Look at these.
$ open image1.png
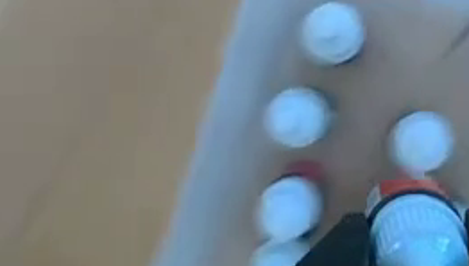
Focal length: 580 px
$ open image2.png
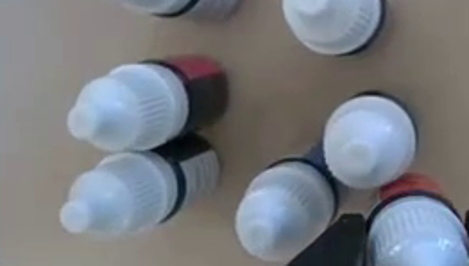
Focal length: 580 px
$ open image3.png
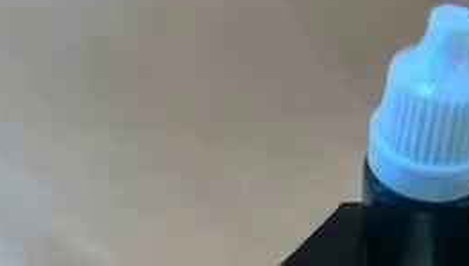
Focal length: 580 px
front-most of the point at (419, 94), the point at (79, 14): The point at (419, 94)
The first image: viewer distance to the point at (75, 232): 23.3 cm
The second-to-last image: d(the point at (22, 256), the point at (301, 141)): 9.0 cm
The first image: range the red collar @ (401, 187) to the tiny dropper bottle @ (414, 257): 2.4 cm
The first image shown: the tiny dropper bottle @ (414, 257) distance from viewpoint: 8.2 cm
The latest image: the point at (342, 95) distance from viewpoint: 11.2 cm
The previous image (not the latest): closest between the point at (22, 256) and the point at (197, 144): The point at (197, 144)
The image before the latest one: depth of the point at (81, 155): 16.9 cm
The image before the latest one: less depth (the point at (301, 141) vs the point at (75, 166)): The point at (301, 141)
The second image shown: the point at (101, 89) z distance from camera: 11.7 cm
